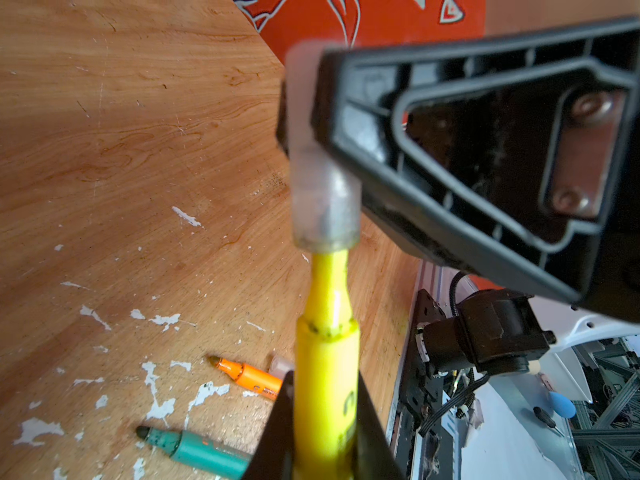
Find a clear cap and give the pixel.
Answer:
(321, 208)

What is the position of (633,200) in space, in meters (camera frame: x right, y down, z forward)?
(0.077, -0.009, 0.066)

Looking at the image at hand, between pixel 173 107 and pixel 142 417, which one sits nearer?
pixel 142 417

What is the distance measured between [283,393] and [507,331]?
1.034 feet

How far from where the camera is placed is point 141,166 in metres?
0.245

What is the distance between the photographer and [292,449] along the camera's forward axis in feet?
0.240

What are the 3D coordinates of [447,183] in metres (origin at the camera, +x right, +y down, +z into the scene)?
(0.026, -0.011, 0.056)

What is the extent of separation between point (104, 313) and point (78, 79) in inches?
8.13

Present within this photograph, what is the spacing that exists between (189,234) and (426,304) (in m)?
0.378

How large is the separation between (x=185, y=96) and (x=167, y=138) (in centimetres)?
7.4

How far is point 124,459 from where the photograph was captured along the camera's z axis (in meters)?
0.164

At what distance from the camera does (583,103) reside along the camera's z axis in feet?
0.218

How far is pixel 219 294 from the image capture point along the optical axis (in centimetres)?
24.3

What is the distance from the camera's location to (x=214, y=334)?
0.741 feet

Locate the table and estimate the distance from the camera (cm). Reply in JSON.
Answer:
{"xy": [92, 145], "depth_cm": 22.4}

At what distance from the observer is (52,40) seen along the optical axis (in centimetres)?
23.9

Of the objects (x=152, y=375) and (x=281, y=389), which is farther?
(x=152, y=375)

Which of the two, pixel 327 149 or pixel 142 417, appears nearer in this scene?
pixel 327 149

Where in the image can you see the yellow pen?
(325, 373)

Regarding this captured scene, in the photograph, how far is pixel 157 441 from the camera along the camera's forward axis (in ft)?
0.553
